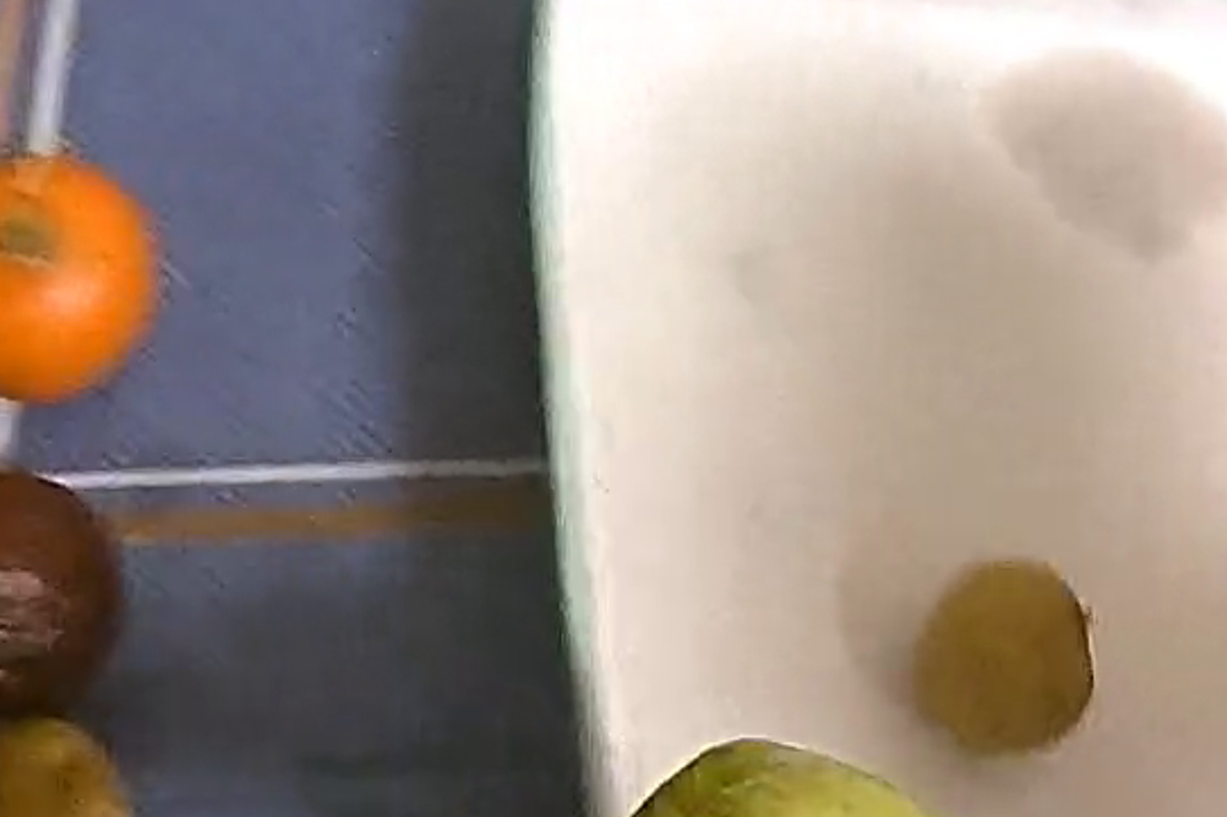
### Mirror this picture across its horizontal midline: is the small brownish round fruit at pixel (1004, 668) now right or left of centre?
right

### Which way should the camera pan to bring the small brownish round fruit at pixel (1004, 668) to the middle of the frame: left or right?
right

